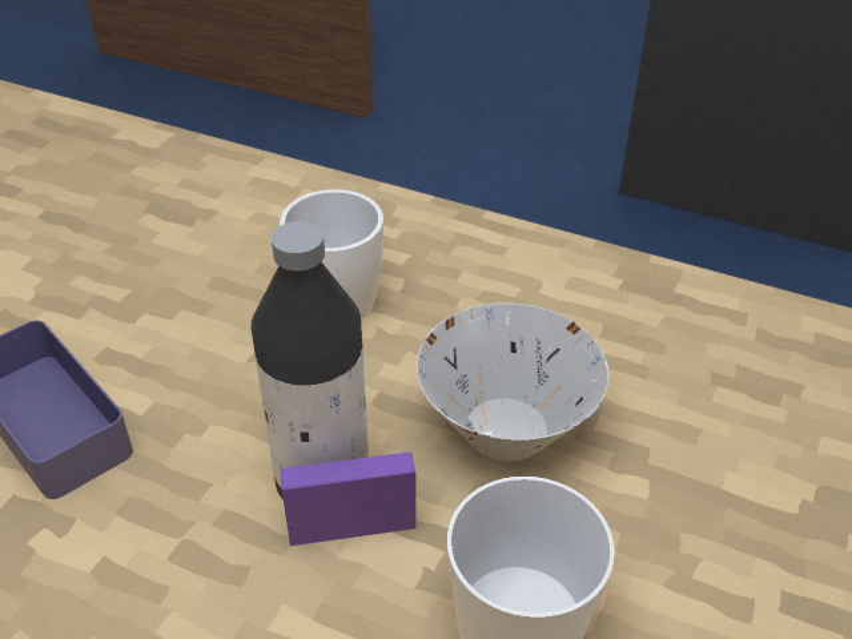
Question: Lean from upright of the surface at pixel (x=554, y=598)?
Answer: around 90 degrees

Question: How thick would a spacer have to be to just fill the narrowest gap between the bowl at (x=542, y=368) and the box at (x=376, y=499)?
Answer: around 1.3 inches

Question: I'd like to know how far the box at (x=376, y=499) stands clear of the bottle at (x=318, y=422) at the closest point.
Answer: around 0.2 inches

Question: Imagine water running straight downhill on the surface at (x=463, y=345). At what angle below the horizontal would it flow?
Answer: around 61 degrees

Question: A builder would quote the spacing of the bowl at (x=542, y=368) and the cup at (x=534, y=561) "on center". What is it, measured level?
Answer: around 6.3 inches

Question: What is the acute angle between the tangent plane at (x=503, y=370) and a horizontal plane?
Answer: around 61 degrees

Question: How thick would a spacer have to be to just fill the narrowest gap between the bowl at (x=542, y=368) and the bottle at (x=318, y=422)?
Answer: around 1.6 inches

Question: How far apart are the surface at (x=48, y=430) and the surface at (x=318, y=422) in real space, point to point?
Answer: around 9.7 inches

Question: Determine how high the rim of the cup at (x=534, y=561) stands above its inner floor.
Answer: around 3.3 inches

